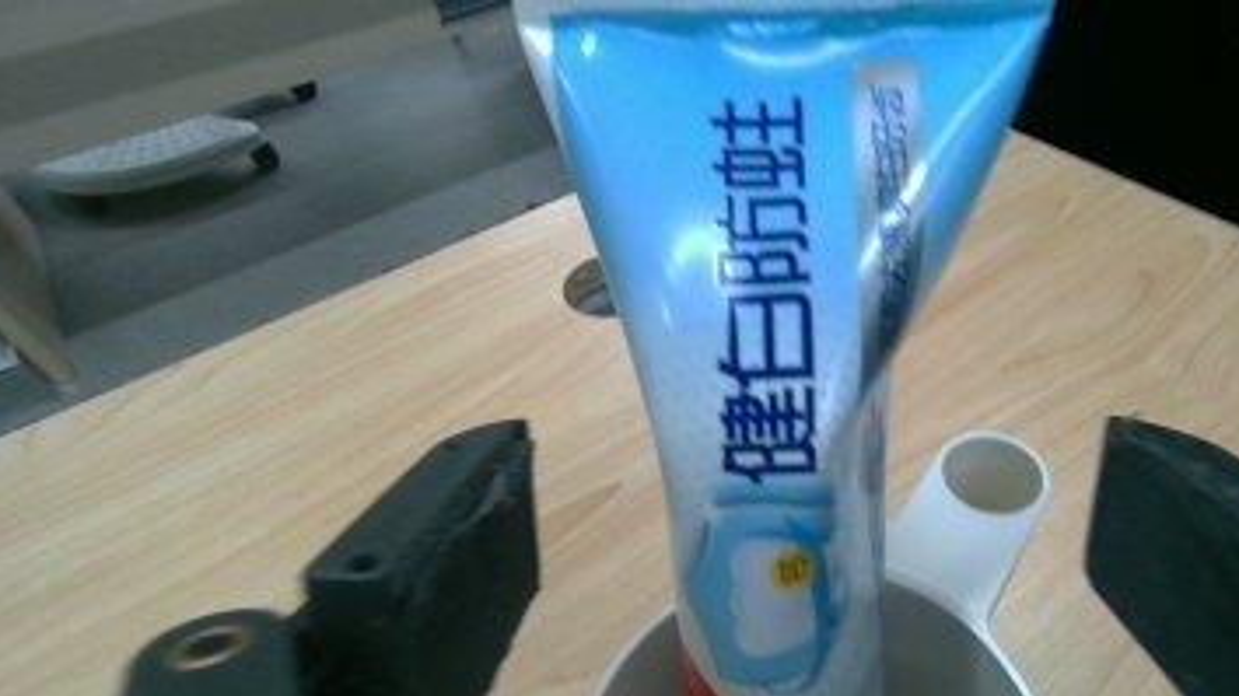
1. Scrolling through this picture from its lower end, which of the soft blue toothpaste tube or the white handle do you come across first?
the white handle
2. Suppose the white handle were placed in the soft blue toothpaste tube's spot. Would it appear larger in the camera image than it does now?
yes
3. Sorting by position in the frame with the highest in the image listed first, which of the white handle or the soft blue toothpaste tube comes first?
the soft blue toothpaste tube
